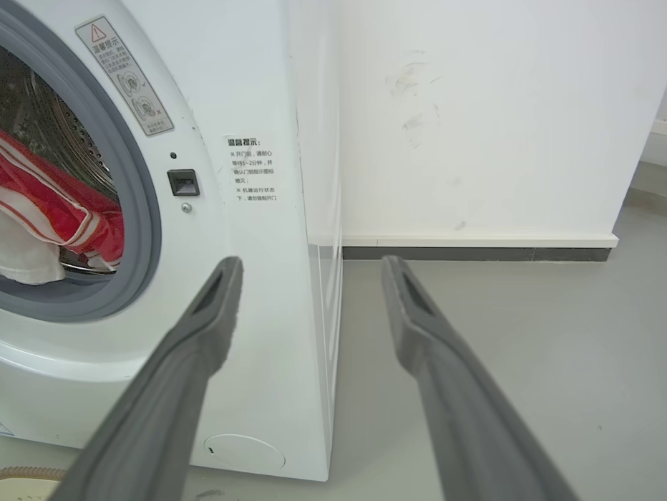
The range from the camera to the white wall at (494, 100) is 75.0 cm.
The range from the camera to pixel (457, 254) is 96.5 cm.
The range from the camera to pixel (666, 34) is 66.0 cm.
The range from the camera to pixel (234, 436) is 45.2 cm.
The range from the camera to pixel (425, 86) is 74.6 cm.
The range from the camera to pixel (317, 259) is 33.7 cm.
